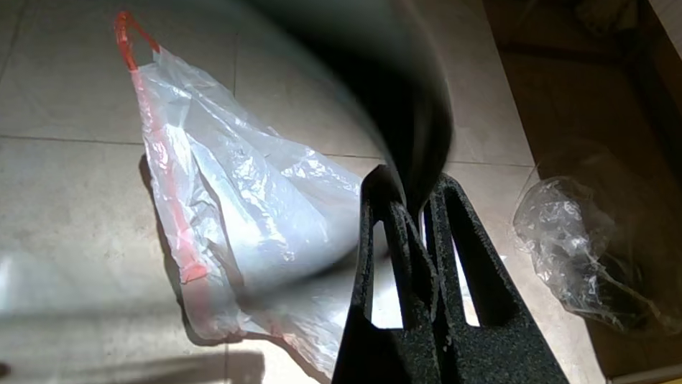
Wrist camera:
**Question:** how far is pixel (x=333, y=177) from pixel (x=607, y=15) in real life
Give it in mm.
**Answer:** 905 mm

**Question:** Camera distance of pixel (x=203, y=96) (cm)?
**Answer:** 40.7 cm

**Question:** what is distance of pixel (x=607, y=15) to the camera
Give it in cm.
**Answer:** 102.8 cm

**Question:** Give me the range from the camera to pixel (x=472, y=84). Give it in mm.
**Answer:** 894 mm

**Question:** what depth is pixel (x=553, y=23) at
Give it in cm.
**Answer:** 105.2 cm

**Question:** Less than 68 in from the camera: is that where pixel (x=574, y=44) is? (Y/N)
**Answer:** Y

